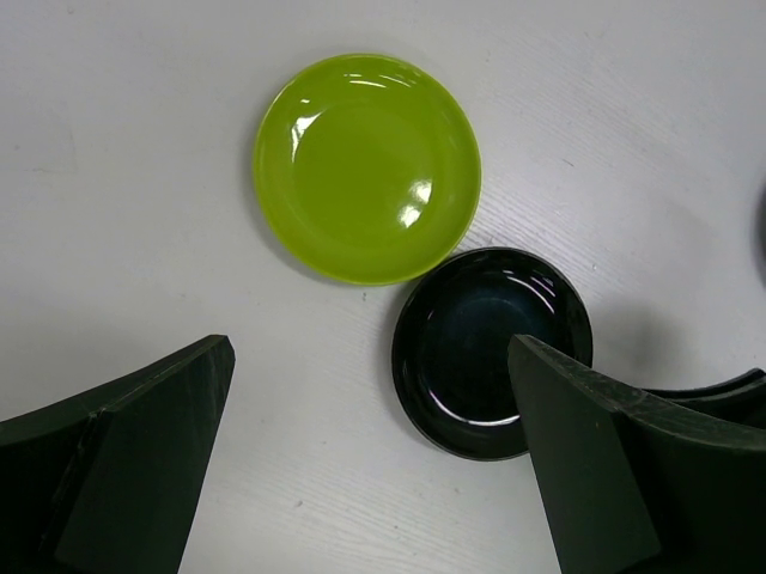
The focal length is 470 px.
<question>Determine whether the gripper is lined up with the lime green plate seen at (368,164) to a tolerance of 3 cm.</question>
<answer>No</answer>
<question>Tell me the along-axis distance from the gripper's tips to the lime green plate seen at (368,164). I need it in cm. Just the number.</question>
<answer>18.2</answer>
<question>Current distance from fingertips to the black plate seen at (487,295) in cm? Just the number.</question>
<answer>19.8</answer>
